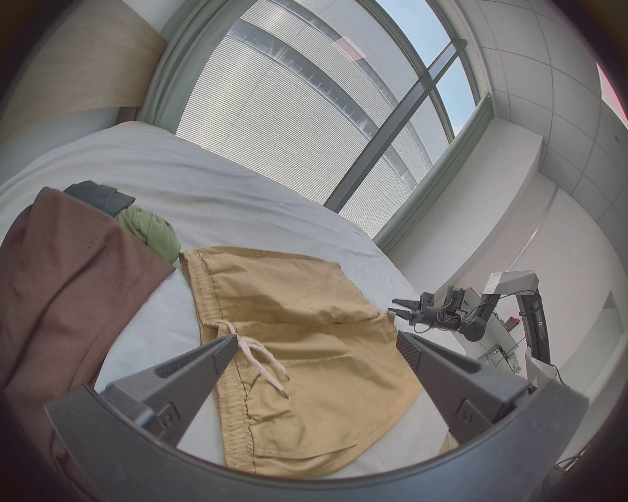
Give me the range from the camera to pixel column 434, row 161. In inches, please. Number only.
63.5
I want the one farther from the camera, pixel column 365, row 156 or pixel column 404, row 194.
pixel column 404, row 194
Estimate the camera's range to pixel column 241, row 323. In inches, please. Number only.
8.2
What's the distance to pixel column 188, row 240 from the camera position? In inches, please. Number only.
10.9
